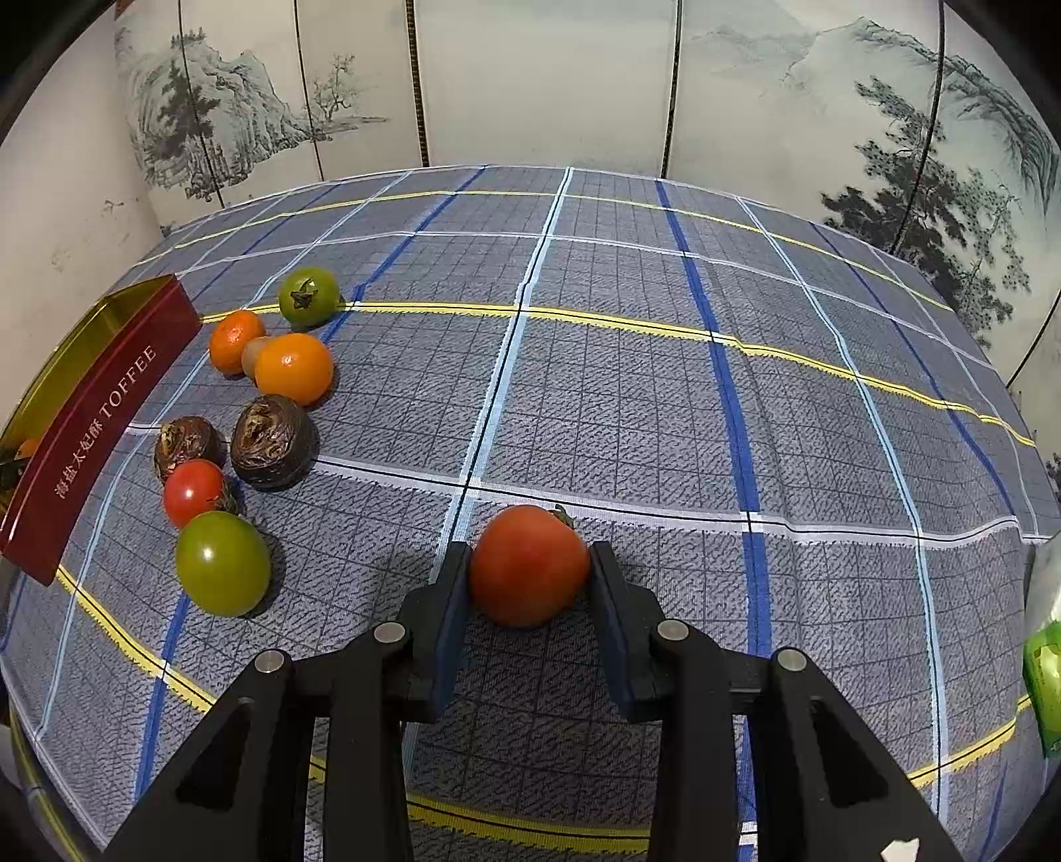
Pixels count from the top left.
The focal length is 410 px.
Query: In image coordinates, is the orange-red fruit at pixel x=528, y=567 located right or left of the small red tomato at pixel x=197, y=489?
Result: right
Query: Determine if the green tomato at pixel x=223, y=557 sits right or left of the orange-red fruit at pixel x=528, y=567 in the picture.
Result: left
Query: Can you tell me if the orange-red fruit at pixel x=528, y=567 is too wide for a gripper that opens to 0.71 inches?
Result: yep
